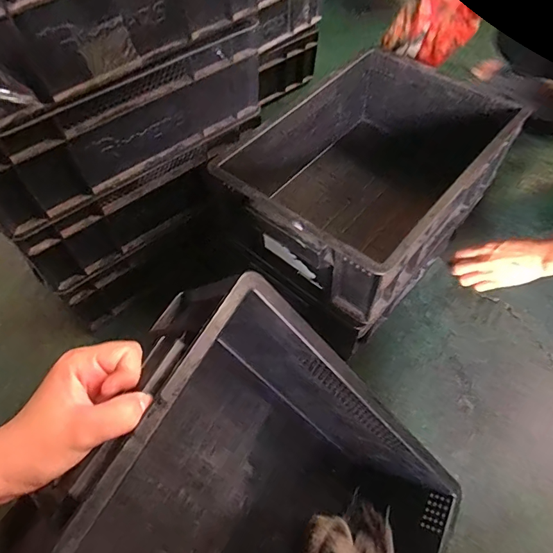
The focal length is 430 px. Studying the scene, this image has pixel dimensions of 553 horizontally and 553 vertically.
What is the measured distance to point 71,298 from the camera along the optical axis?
545 mm

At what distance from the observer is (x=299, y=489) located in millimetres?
456

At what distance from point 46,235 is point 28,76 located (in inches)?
6.58

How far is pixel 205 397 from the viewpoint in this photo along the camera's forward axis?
1.290 feet

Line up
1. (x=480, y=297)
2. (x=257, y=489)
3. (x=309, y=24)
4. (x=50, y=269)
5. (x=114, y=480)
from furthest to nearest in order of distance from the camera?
1. (x=309, y=24)
2. (x=480, y=297)
3. (x=50, y=269)
4. (x=257, y=489)
5. (x=114, y=480)

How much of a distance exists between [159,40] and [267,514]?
0.478 metres

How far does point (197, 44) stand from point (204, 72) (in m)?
0.031

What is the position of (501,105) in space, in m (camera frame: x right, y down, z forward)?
(0.288, -0.219, 0.547)

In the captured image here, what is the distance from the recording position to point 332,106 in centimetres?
61.4

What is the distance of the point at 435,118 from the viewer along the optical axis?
0.600 m

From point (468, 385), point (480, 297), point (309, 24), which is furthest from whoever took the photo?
point (309, 24)

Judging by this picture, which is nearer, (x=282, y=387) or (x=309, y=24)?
(x=282, y=387)

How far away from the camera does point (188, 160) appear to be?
1.737ft

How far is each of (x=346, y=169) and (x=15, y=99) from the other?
0.431 meters

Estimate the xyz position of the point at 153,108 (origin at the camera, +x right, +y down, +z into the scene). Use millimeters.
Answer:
(-130, -177, 450)

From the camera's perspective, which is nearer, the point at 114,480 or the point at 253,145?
the point at 114,480

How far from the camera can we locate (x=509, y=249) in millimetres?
596

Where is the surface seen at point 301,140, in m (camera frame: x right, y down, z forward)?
(0.035, -0.190, 0.597)

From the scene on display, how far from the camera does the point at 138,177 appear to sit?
0.491 m

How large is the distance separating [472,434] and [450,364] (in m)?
0.093

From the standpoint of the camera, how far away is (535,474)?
508 millimetres

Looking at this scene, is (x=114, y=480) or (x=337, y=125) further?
(x=337, y=125)

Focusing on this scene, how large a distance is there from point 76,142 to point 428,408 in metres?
0.519
